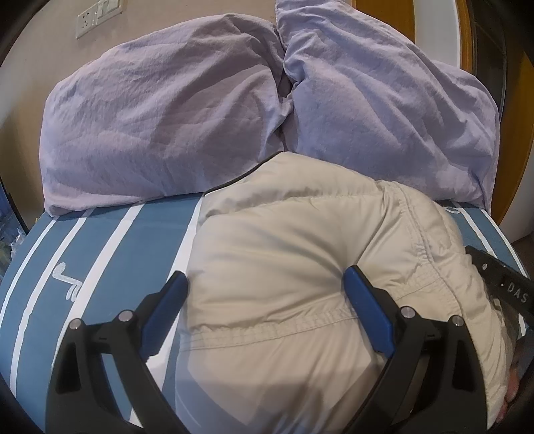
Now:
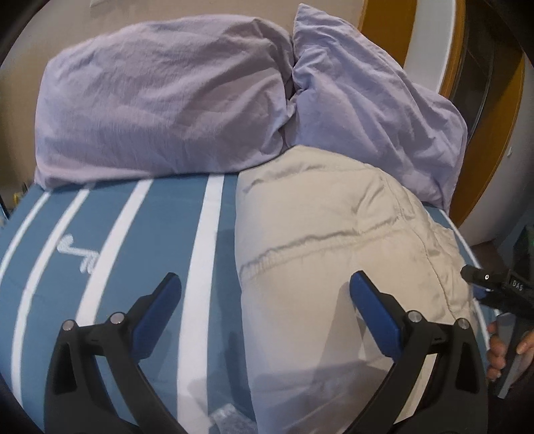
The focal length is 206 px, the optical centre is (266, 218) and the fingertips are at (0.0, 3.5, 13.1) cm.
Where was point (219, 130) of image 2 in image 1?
[201, 143]
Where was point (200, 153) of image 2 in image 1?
[184, 172]
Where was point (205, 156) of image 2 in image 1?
[191, 174]
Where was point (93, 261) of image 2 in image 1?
[77, 289]
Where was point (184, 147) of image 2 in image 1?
[166, 167]
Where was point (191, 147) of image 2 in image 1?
[174, 165]
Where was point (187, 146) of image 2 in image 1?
[169, 165]
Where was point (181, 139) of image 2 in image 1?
[161, 159]
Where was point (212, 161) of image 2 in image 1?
[200, 178]
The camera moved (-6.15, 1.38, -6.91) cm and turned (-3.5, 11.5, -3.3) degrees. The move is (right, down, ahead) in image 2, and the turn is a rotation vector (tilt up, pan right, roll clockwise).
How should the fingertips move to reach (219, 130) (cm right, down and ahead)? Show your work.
Match in image 1: (201, 143)
Lens distortion: small
With the camera's turn undone = (201, 143) rotated by (3.5, -11.5, 3.3) degrees = (155, 115)
Disparity in x = 155 − 219 = -64 px
Pixels from centre = 155 − 266 = -111 px
Depth = (focal length × move right − pixels from centre × move ahead) ÷ disparity = (206 × (-6.15) − (-111) × (-6.91)) ÷ (-64) = (-1266.9 − 767.01) ÷ (-64) = -2033.91 ÷ (-64) = 31.8 cm
Right of the camera ≈ -7.8 cm
Down from the camera ≈ -14.9 cm
Offset = (right, down, depth) − fingertips = (-7.8, -14.9, 31.8) − (0.0, 3.5, 13.1) = (-7.8, -18.4, 18.7) cm
Between the fingers? no
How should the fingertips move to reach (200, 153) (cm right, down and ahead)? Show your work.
Match in image 1: (184, 172)
Lens distortion: small
With the camera's turn undone = (184, 172) rotated by (3.5, -11.5, 3.3) degrees = (133, 146)
Disparity in x = 133 − 200 = -67 px
Pixels from centre = 133 − 266 = -133 px
Depth = (focal length × move right − pixels from centre × move ahead) ÷ disparity = (206 × (-6.15) − (-133) × (-6.91)) ÷ (-67) = (-1266.9 − 919.03) ÷ (-67) = -2185.93 ÷ (-67) = 32.6 cm
Right of the camera ≈ -11.3 cm
Down from the camera ≈ -11.1 cm
Offset = (right, down, depth) − fingertips = (-11.3, -11.1, 32.6) − (0.0, 3.5, 13.1) = (-11.3, -14.6, 19.5) cm
Between the fingers? no
